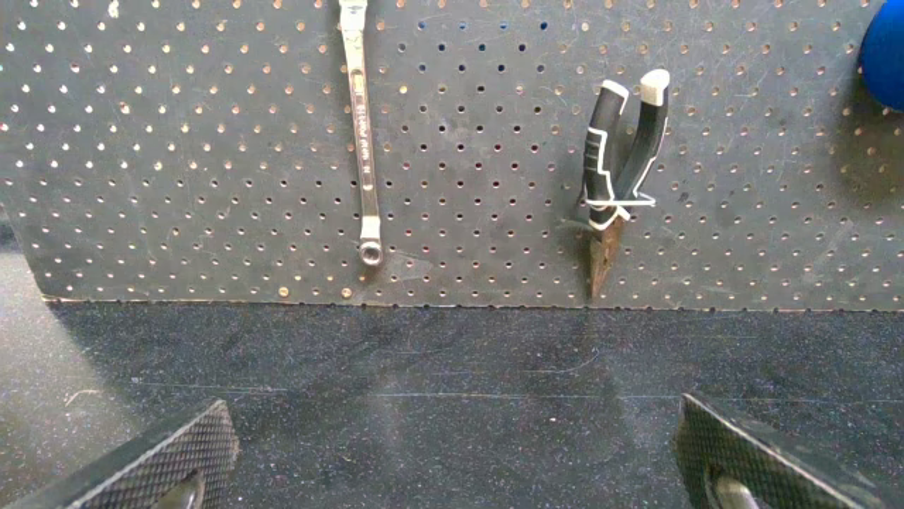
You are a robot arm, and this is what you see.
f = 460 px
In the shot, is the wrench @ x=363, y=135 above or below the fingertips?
above
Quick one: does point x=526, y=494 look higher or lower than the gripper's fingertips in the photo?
lower
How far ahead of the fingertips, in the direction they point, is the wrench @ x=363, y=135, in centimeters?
approx. 23.9 cm
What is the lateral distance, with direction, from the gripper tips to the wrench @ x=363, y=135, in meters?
left: 0.069 m
